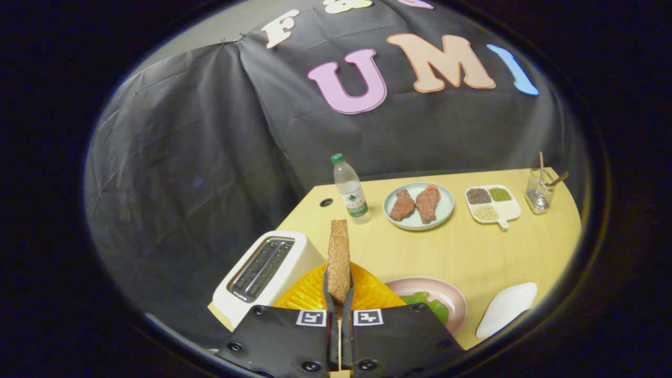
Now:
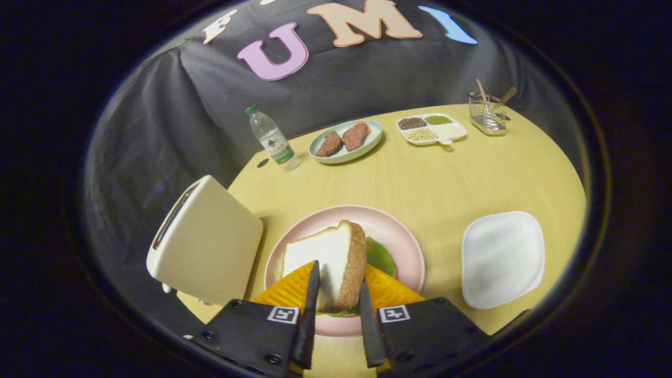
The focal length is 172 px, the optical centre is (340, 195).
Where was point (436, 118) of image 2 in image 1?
[498, 192]
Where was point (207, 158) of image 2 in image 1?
[265, 180]
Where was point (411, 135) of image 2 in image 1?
[478, 211]
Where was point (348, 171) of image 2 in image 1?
[419, 240]
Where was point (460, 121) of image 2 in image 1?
[517, 197]
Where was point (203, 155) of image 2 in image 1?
[262, 176]
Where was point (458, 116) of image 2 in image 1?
[515, 189]
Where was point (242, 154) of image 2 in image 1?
[301, 183]
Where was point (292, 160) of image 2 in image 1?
[365, 214]
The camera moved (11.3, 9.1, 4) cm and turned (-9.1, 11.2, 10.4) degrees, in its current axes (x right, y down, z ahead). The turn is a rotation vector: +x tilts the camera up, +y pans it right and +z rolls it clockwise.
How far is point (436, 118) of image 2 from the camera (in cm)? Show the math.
Same point in image 1: (498, 192)
Lens distortion: too large to triangulate
Estimated depth ≈ 37.8 cm
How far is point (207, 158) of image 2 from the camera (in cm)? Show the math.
Same point in image 1: (265, 180)
Lens distortion: too large to triangulate
Estimated depth ≈ 64.5 cm
